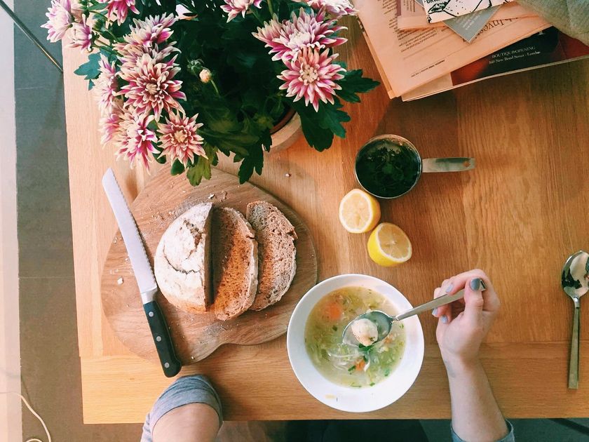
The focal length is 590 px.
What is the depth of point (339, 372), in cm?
88.9
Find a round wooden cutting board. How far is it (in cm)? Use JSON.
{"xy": [179, 320], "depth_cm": 90.4}
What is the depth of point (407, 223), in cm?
88.7
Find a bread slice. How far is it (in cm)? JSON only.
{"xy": [233, 264], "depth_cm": 87.9}
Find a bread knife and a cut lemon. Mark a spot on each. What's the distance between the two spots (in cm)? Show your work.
Bread knife: pixel (141, 275), depth ≈ 90.7 cm
Cut lemon: pixel (389, 245), depth ≈ 85.0 cm
Offset in the image plane ≈ 37.3 cm
Depth offset = 90.7 − 85.0 = 5.7 cm
Total distance = √(offset in the image plane² + depth offset²) = √(37.3² + 5.7²) = 37.7 cm
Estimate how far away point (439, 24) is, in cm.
79.1
